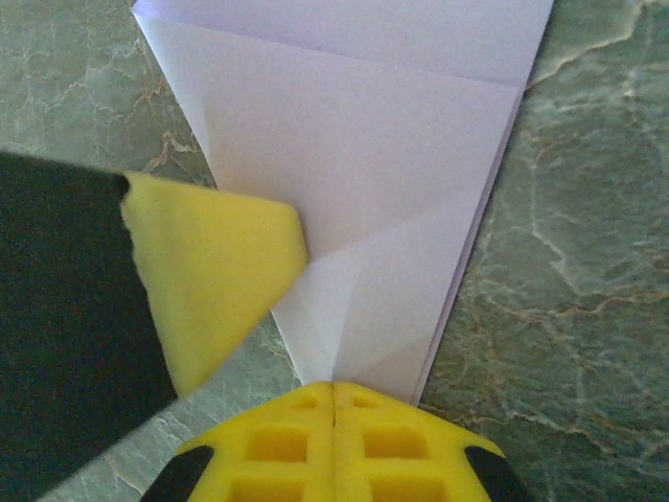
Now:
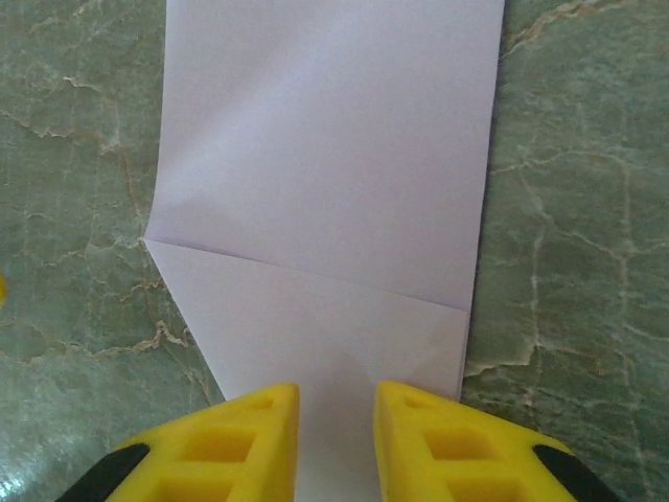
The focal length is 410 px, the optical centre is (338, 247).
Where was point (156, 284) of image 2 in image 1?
[158, 90]
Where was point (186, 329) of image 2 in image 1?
[192, 134]
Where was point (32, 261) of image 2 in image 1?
[39, 109]
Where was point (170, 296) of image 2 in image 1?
[174, 97]
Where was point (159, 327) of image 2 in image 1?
[166, 139]
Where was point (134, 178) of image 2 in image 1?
out of view
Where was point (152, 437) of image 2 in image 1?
on the gripper
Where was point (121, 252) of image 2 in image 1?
[120, 65]
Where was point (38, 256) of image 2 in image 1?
[43, 101]
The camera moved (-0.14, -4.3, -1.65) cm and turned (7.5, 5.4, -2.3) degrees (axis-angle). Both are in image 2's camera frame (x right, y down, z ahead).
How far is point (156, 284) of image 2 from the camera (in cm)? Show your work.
Same point in image 1: (158, 90)
Lens distortion: small
Without the rotation = (158, 90) rotated by (-7.5, -5.4, 2.3) degrees = (124, 136)
Disparity in y = 136 - 284 = -148 px
Pixels from centre = 136 - 247 = -111 px
Depth = (focal length × move down - pixels from centre × move ahead) / disparity = (410 × (-4.3) - (-111) × (-1.65)) / (-148) = (-1763 - 183.15) / (-148) = -1946.15 / (-148) = 13.1 cm
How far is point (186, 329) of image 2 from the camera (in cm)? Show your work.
Same point in image 1: (192, 134)
Lens distortion: small
Without the rotation = (192, 134) rotated by (-7.5, -5.4, 2.3) degrees = (155, 180)
Disparity in y = 180 - 329 = -149 px
Pixels from centre = 180 - 247 = -67 px
Depth = (focal length × move down - pixels from centre × move ahead) / disparity = (410 × (-4.3) - (-67) × (-1.65)) / (-149) = (-1763 - 110.55) / (-149) = -1873.55 / (-149) = 12.6 cm
